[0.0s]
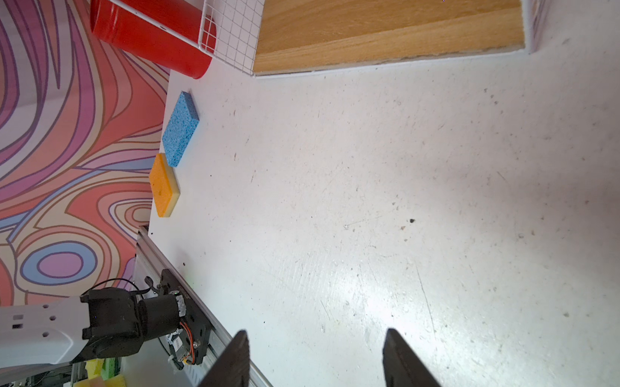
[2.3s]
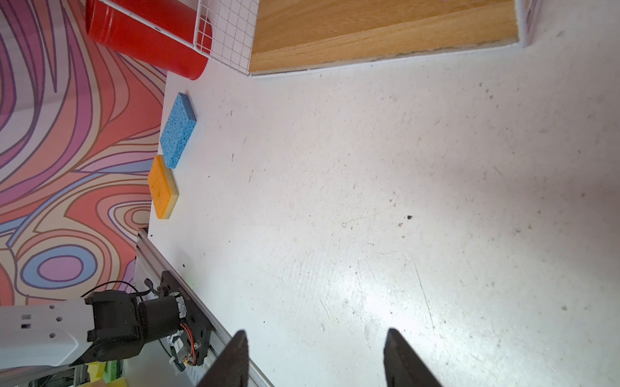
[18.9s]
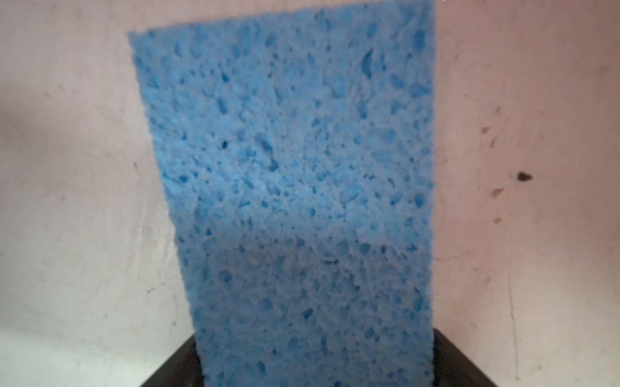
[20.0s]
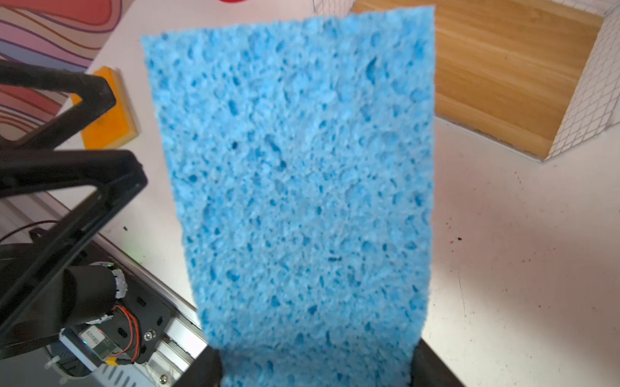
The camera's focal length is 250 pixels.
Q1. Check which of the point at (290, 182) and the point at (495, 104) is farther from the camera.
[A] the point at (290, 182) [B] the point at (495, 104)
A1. B

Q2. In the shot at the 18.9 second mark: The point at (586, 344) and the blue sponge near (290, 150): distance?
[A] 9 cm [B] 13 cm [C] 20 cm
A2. B

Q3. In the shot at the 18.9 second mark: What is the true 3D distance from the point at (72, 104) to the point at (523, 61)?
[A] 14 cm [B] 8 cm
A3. A

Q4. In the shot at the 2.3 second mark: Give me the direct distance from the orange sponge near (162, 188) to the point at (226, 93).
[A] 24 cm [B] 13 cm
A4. A

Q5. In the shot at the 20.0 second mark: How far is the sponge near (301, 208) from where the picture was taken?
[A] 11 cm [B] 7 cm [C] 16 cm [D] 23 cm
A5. B

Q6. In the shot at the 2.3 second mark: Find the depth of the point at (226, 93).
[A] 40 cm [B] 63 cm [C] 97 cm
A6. A

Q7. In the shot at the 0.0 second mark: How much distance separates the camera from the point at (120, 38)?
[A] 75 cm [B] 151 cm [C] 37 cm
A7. C

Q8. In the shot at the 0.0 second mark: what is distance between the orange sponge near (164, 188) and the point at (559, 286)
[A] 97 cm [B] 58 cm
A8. B

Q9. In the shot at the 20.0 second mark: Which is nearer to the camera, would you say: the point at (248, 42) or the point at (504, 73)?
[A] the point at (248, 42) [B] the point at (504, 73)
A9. A

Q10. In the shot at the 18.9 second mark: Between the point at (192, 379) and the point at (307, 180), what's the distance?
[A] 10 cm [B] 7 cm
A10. B

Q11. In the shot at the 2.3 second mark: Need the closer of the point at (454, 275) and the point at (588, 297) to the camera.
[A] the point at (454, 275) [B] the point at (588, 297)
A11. B

